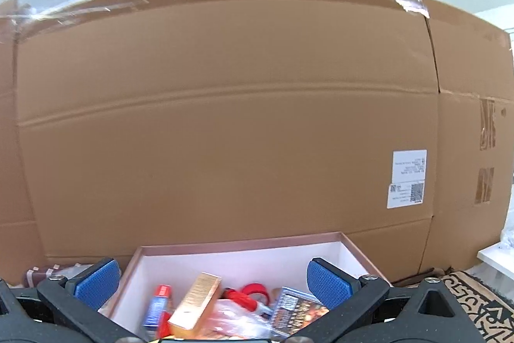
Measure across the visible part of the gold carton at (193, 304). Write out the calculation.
True size ≈ 3.4 cm
Edge pixels: (183, 298), (209, 315)
Apparent size = √((209 − 183)² + (315 − 298)²) = 31 px
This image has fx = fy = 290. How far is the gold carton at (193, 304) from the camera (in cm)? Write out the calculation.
Depth = focal length × true size / apparent size = 290 × 3.4 / 31 = 31.8 cm
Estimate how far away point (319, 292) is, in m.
0.111
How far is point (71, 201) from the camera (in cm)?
40.1
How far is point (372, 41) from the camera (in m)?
0.341
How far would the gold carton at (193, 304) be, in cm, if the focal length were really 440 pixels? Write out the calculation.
Depth = focal length × true size / apparent size = 440 × 3.4 / 31 = 48.3 cm
